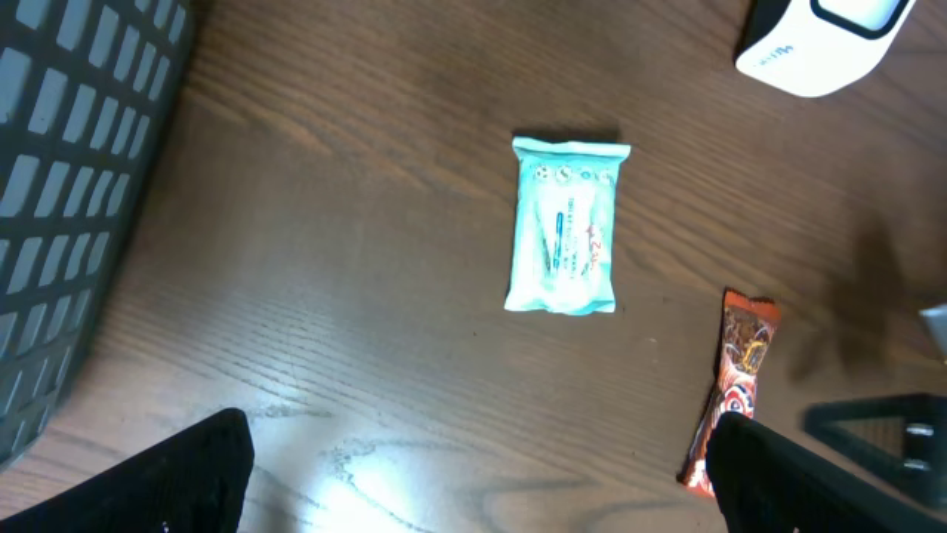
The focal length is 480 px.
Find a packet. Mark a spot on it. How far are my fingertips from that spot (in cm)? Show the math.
Where the fingertips would meet: at (471, 437), depth ≈ 9.5 cm
Packet: at (560, 279), depth ≈ 36.0 cm
Forward = object depth - fingertip depth = 36.0 - 9.5 = 26.5 cm
Right of the fingertips ≈ 6.4 cm
Down from the fingertips ≈ -2.5 cm
Distance = √(forward² + right² + down²) = √(26.5² + 6.4² + (-2.5)²) = 27.4 cm
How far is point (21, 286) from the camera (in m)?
0.221
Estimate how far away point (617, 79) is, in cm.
38.5
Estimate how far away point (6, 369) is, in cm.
23.6
